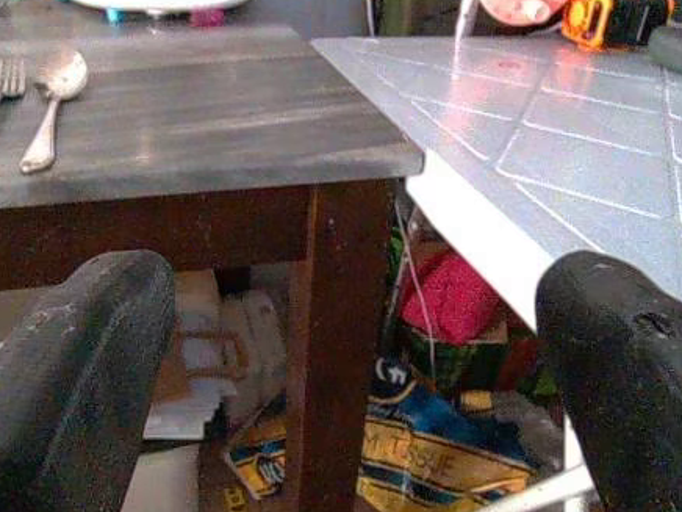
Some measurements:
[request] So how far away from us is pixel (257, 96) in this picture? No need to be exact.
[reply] 49 cm
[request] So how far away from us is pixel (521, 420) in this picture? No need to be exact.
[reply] 84 cm
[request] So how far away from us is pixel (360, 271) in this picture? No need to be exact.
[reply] 47 cm
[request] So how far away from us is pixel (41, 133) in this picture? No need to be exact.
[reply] 39 cm
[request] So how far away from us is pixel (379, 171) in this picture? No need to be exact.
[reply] 41 cm
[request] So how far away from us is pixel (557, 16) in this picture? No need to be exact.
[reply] 74 cm
